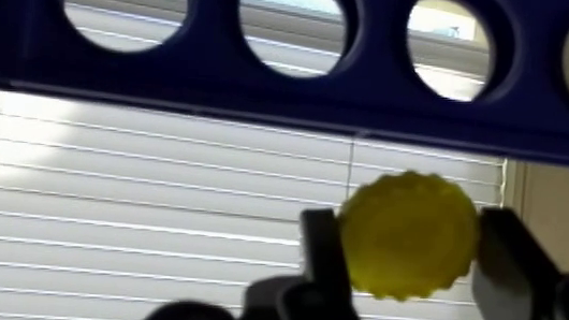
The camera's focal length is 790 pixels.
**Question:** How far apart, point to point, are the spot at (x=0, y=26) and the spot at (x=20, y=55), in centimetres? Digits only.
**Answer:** 0.7

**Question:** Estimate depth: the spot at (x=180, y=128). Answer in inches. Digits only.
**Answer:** 28.7

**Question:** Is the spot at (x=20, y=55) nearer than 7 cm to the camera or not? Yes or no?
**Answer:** No.

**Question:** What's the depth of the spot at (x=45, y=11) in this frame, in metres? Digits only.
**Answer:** 0.149

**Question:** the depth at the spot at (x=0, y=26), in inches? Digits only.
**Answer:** 5.8

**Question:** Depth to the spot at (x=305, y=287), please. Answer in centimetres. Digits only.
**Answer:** 12.7

